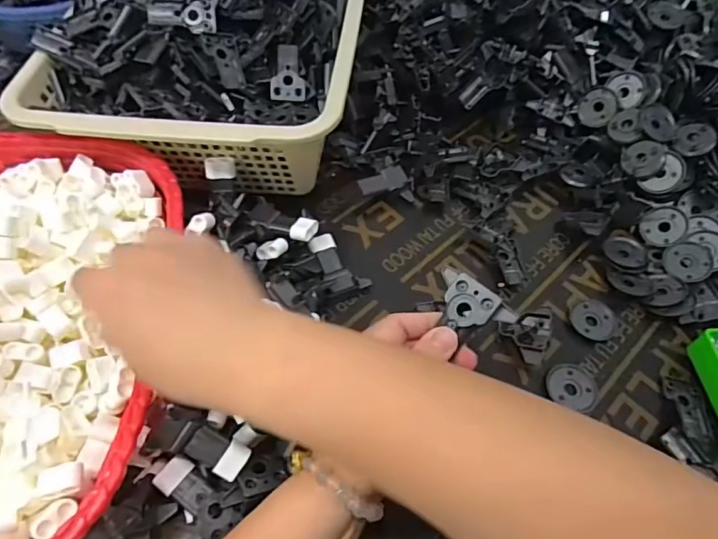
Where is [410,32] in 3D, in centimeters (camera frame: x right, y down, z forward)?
(5.6, -25.5, 54.4)

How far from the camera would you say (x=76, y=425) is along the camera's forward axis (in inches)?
13.14

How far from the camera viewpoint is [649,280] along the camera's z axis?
48.2 cm

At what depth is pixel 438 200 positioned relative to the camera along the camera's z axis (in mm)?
538

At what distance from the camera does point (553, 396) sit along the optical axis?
0.42 meters

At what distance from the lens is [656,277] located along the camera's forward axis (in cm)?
49.4

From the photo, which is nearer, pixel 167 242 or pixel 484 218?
pixel 167 242

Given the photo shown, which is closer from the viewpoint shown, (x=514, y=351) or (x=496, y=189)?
(x=514, y=351)

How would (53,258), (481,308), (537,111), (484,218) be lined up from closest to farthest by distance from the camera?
1. (481,308)
2. (53,258)
3. (484,218)
4. (537,111)

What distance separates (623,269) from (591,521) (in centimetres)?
33.6

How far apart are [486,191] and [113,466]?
0.43 meters

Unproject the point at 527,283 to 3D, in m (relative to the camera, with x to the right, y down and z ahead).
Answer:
(0.165, 0.014, 0.488)

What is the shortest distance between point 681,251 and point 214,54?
49.4 centimetres

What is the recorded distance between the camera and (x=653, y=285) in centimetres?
49.3

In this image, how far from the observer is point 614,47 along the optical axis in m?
0.56

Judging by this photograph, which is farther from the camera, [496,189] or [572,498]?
[496,189]

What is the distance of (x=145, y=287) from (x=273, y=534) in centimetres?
15.6

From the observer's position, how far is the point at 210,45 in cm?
47.5

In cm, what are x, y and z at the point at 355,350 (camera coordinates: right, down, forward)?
(-0.2, 4.1, 25.4)

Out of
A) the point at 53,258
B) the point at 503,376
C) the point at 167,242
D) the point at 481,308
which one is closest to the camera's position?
the point at 167,242

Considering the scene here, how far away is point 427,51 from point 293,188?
0.22m

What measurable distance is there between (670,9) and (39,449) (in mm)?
745

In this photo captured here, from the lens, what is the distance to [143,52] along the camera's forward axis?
469mm
